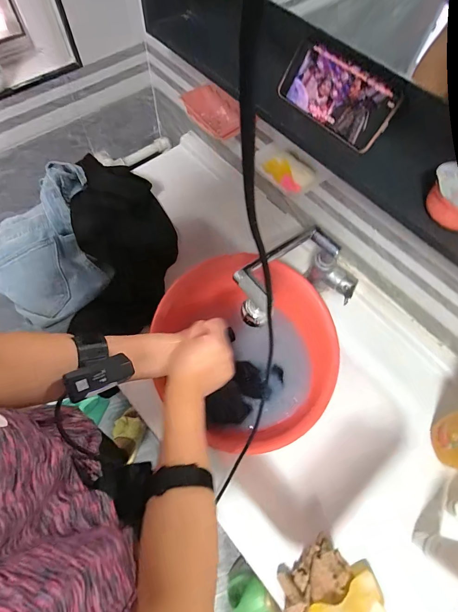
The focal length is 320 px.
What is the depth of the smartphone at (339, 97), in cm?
43.5
